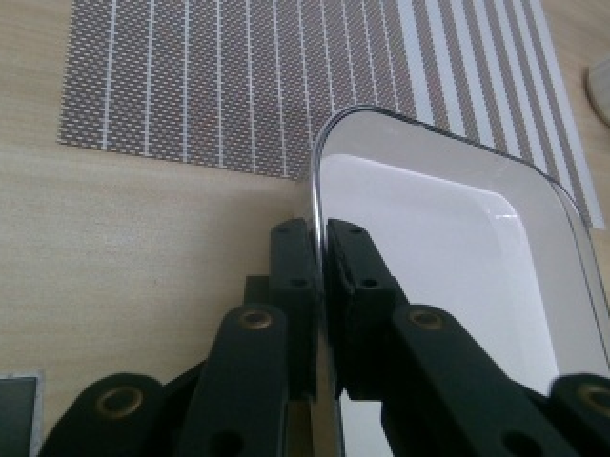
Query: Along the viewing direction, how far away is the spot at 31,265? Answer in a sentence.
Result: It's roughly 0.107 metres from the lens.
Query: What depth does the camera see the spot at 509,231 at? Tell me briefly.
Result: Roughly 0.211 metres from the viewpoint.
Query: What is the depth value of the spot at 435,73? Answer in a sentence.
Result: It's roughly 0.225 metres from the lens.
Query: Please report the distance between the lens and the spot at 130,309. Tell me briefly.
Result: Somewhere near 0.117 metres.
